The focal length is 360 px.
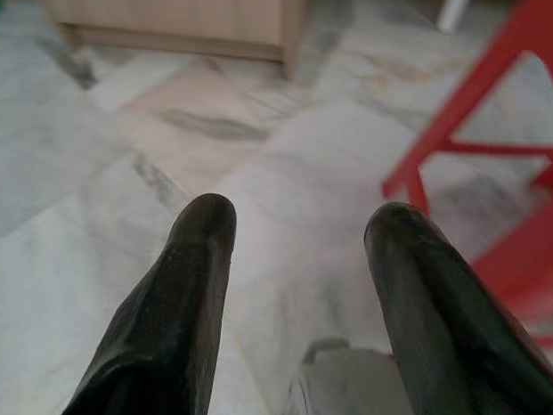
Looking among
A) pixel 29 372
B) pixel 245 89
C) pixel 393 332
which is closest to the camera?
pixel 393 332

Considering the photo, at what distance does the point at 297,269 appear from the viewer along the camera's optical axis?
0.64 metres

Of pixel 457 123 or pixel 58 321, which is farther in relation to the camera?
pixel 58 321

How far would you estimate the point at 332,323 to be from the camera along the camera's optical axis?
0.60m

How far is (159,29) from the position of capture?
81.8cm

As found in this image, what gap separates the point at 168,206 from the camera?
0.71 meters

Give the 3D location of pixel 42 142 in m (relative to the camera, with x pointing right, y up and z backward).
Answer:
(-0.530, 0.148, -0.811)

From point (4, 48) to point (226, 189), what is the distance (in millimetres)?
749

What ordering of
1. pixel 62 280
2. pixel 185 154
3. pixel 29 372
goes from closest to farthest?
pixel 29 372 → pixel 62 280 → pixel 185 154

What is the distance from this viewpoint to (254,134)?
0.80m

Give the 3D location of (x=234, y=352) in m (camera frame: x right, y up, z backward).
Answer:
(-0.067, -0.231, -0.575)

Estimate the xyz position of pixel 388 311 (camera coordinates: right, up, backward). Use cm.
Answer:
(2.8, -2.6, -9.0)

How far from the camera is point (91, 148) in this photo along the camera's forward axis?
0.80m

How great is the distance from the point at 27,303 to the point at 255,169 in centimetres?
47.9

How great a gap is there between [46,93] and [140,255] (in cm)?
51.8

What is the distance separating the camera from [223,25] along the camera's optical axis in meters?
0.78

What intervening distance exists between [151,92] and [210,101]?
14.8cm

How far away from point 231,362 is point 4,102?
0.82m

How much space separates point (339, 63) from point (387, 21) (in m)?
0.22

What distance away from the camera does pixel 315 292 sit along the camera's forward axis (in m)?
0.62

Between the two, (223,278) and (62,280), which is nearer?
(223,278)

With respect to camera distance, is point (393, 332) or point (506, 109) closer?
point (393, 332)

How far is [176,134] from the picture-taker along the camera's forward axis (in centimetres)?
80.4
